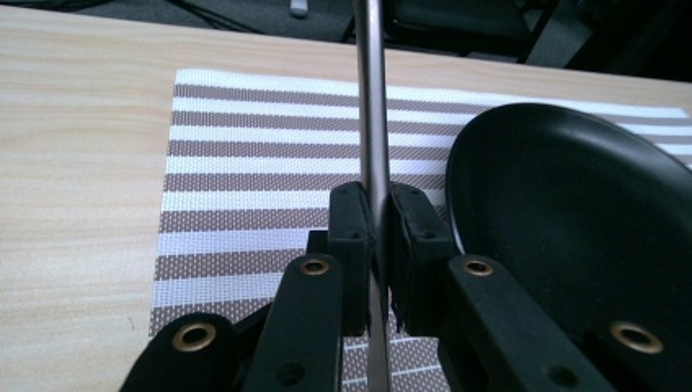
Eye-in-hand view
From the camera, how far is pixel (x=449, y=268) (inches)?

2.9 inches

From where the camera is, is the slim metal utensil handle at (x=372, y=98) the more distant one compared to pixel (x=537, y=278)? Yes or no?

No

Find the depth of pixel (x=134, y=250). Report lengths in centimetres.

15.2 centimetres

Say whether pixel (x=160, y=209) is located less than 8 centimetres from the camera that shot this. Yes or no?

No

